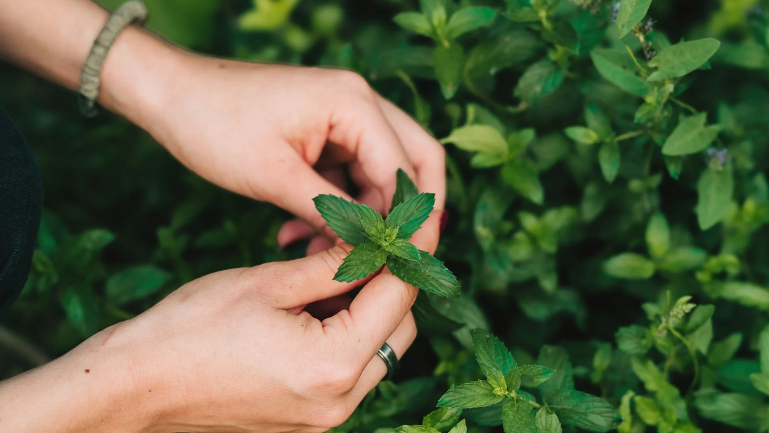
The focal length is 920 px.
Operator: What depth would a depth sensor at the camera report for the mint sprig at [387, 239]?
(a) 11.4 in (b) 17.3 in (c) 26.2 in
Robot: b
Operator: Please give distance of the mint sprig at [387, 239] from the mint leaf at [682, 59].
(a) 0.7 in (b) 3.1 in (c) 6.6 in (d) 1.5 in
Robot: c
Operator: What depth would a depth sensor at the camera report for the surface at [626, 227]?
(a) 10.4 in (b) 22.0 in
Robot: b
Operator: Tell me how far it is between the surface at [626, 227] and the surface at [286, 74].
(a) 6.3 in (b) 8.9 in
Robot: b
